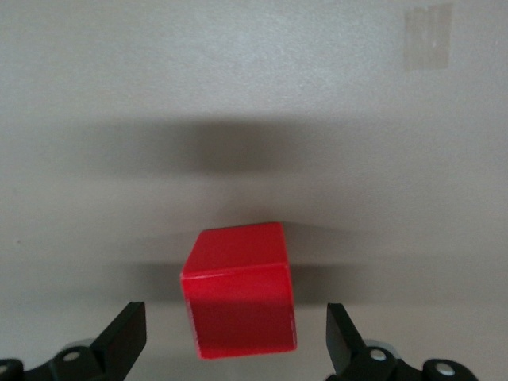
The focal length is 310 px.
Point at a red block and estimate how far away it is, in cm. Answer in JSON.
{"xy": [235, 278], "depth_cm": 13.6}
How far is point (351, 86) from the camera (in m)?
0.159
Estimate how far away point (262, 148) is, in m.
0.168
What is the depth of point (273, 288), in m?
0.137
